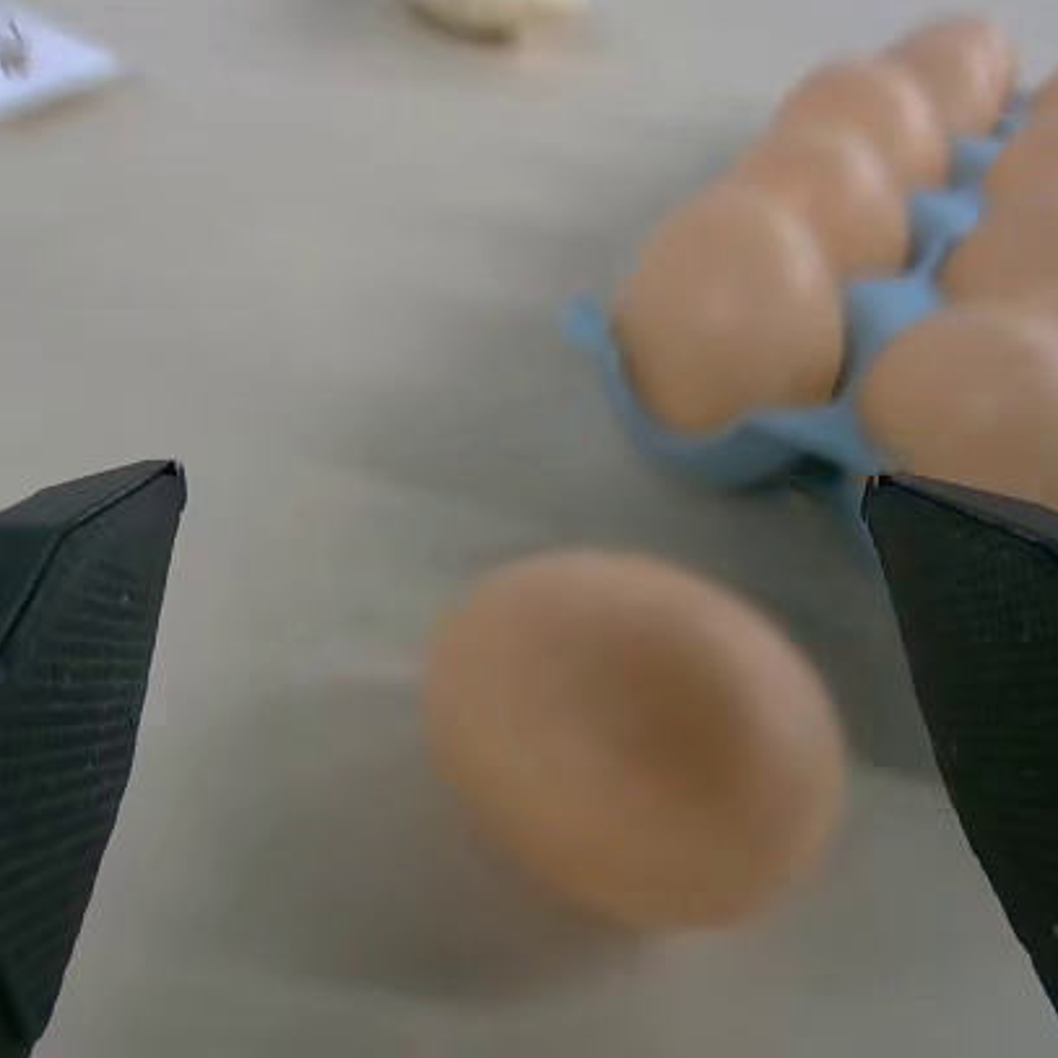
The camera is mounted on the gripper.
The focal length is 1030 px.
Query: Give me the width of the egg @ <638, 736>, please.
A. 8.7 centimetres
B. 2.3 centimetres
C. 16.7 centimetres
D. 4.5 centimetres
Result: D. 4.5 centimetres
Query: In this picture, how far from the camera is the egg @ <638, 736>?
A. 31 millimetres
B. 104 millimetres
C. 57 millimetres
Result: B. 104 millimetres
